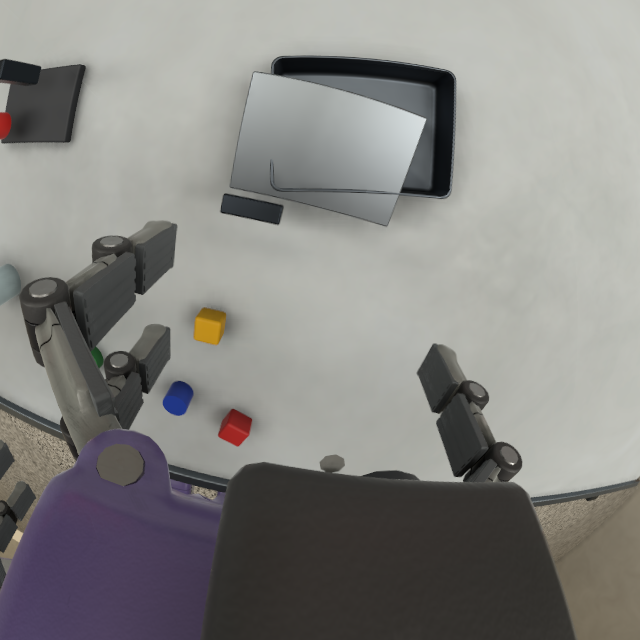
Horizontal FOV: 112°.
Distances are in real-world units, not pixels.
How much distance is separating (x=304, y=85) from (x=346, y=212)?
12.3 centimetres

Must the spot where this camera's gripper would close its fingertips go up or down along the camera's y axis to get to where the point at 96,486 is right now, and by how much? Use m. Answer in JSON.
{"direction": "down", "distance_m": 0.018}

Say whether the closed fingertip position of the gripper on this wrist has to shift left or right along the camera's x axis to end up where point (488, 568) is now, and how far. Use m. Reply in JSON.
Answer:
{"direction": "right", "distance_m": 0.022}

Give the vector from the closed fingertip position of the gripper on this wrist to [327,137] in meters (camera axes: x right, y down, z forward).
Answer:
(0.015, -0.161, 0.098)

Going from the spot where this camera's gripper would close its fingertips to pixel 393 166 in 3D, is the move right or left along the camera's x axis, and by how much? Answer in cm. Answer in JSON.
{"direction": "right", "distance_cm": 7.3}

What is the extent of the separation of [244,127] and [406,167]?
14.7 cm

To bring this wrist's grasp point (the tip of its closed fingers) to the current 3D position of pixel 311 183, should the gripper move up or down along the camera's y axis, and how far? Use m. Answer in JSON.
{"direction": "up", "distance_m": 0.127}

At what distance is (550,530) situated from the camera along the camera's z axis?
2594mm

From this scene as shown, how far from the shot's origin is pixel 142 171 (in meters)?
0.305

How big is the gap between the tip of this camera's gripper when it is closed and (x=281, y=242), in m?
0.216

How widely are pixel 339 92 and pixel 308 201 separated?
104 mm

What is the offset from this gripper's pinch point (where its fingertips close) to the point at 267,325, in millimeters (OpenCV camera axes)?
(-55, 2, 238)

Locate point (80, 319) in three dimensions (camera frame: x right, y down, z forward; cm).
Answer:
(-6.6, 0.0, 7.4)

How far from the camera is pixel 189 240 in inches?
13.51

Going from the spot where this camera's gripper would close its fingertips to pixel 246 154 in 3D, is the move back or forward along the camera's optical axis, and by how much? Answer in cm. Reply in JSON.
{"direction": "forward", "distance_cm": 10.8}

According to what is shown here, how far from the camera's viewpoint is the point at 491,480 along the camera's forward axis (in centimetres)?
9.0

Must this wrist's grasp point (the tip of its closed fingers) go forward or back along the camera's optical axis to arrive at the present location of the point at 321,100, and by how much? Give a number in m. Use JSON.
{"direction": "forward", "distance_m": 0.078}

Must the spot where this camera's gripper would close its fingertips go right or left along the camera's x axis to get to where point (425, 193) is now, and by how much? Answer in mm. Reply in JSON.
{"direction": "right", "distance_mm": 112}

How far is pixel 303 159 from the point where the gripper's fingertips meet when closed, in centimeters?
18.3

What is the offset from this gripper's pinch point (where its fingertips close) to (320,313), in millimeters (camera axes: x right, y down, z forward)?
(9, -12, 233)
